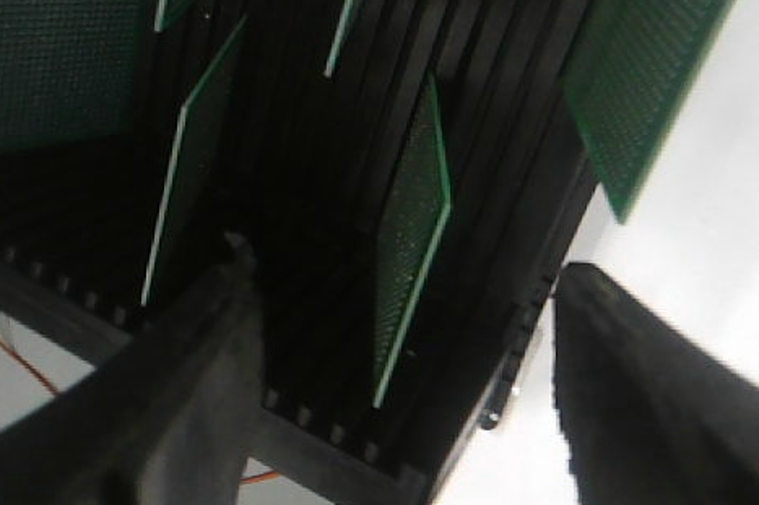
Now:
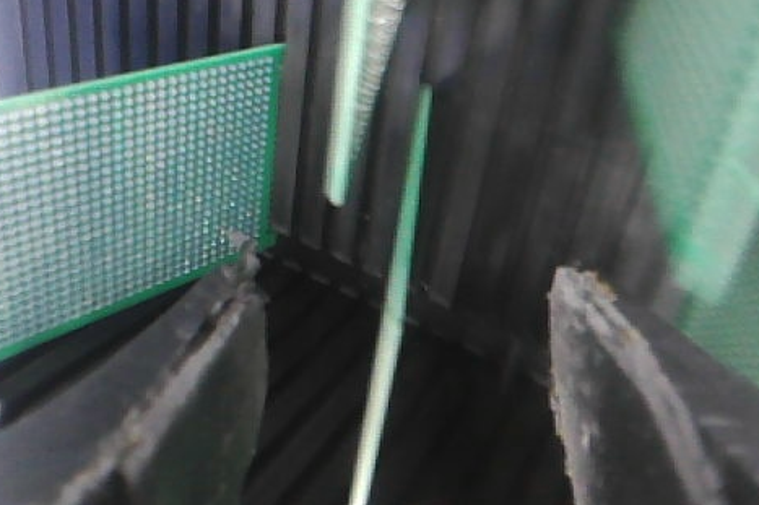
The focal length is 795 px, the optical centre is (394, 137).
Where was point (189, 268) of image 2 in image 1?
[63, 132]
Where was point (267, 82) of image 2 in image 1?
[135, 1]
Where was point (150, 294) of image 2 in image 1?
[32, 145]
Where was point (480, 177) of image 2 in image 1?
[280, 80]
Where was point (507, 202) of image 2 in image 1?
[297, 97]
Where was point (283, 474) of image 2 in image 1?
[118, 249]
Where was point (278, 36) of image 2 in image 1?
out of view
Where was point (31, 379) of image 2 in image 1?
out of view
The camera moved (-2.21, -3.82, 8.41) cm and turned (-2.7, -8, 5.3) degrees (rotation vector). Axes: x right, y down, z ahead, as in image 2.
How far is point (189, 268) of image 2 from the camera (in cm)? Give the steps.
Match in image 1: (63, 132)
Lens distortion: small
With the camera's turn undone = (63, 132) rotated by (2.7, 8, -5.3) degrees = (186, 120)
Shift in y = 120 - 268 = -148 px
Pixels from centre = 120 - 137 = -17 px
Depth = (focal length * move down - pixels from centre * move ahead) / shift = (795 * (-3.82) - (-17) * 8.41) / (-148) = (-3036.9 - (-142.97)) / (-148) = -2893.93 / (-148) = 19.6 cm
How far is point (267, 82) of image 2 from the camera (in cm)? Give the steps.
Match in image 1: (135, 1)
Lens distortion: small
With the camera's turn undone = (135, 1) rotated by (2.7, 8, -5.3) degrees = (239, -13)
Shift in y = -13 - 82 = -95 px
Pixels from centre = -13 - 137 = -150 px
Depth = (focal length * move down - pixels from centre * move ahead) / shift = (795 * (-3.82) - (-150) * 8.41) / (-95) = (-3036.9 - (-1261.5)) / (-95) = -1775.4 / (-95) = 18.7 cm
